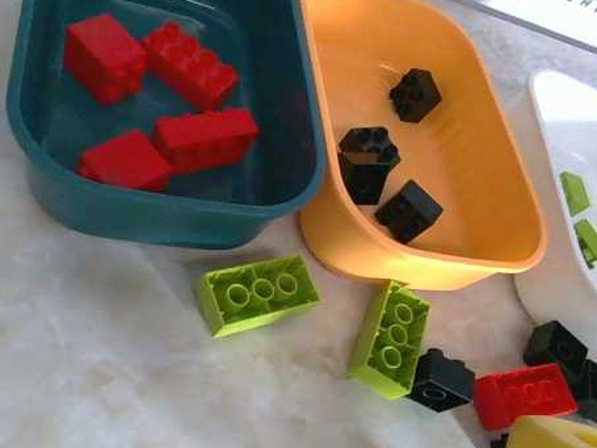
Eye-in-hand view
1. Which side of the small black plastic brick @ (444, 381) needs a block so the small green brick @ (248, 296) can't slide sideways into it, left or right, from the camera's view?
left
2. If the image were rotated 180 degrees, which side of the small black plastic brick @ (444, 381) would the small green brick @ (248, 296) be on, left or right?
right
